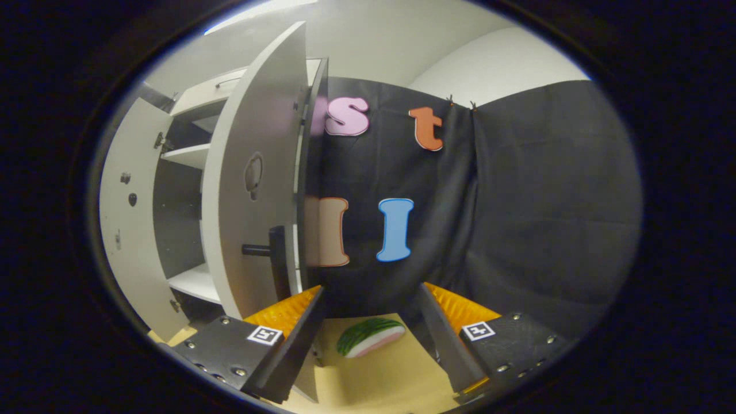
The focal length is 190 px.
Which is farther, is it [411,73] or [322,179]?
[411,73]

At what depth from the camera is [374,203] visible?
0.75m

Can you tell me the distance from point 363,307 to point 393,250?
0.36 meters

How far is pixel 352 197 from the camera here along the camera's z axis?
72.9cm

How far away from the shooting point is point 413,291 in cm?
82.2

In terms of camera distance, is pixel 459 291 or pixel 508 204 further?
pixel 459 291

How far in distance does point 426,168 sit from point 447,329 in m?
0.81

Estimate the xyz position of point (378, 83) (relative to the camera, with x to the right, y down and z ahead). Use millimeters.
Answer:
(50, -747, 733)

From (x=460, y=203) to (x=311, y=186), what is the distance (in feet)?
2.35

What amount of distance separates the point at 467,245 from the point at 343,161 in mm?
772

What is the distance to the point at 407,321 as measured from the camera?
32.69 inches

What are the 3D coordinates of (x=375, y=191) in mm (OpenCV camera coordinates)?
(28, -93, 747)

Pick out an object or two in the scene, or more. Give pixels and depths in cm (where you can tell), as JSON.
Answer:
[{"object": "cabinet shelf", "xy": [192, 282]}, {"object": "toy watermelon slice", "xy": [368, 336], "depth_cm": 48.2}]

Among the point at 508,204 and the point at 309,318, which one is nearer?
the point at 309,318

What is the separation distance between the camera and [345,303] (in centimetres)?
75.9

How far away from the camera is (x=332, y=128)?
681 mm

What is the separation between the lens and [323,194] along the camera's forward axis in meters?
0.70

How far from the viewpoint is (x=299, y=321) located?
8.7 cm
